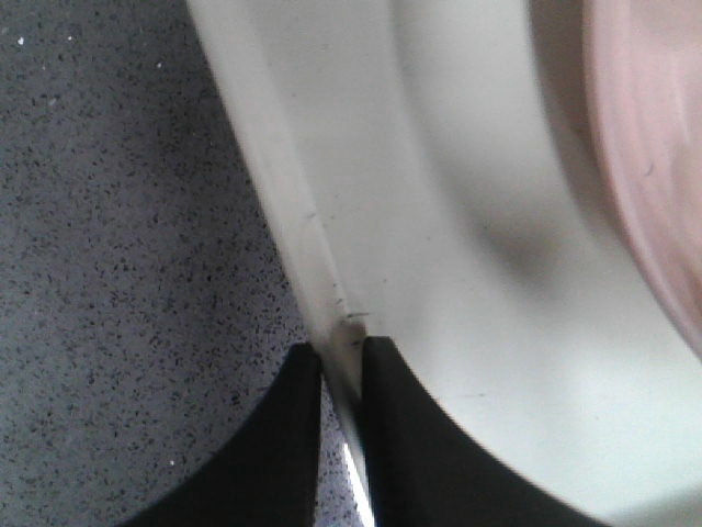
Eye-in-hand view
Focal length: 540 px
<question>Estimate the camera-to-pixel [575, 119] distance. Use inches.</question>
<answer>5.2 inches</answer>
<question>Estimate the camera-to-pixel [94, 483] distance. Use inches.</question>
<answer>10.1 inches</answer>
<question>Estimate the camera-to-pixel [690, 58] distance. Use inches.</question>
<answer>4.9 inches</answer>
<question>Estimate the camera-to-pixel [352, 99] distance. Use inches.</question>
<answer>5.2 inches</answer>
